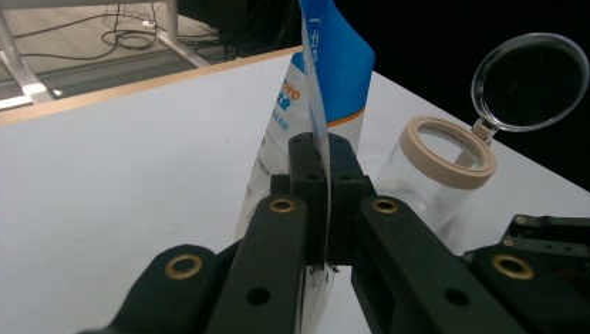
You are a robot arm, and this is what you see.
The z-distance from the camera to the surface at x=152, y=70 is 1614 millimetres.
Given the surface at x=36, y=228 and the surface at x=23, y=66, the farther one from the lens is the surface at x=23, y=66.
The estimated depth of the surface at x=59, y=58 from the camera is 1495 millimetres.
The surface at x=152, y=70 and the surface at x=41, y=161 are 1536 millimetres apart.
